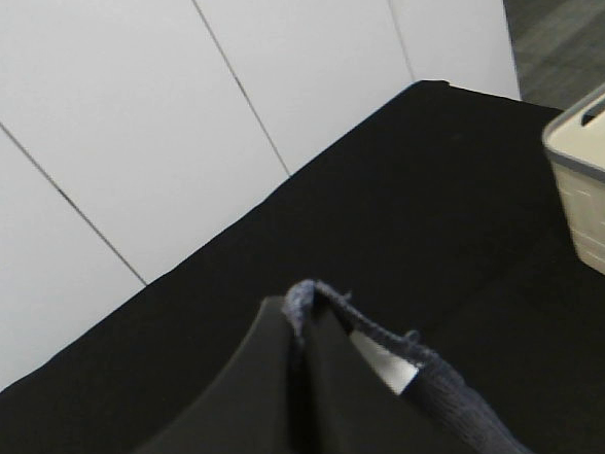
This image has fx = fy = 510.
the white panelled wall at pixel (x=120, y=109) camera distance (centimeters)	77.1
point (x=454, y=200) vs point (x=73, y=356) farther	point (x=73, y=356)
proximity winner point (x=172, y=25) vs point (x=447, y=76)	point (x=172, y=25)
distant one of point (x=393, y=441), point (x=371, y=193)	point (x=371, y=193)
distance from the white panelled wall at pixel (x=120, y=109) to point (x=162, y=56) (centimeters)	10.4
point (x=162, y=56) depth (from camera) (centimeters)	76.9
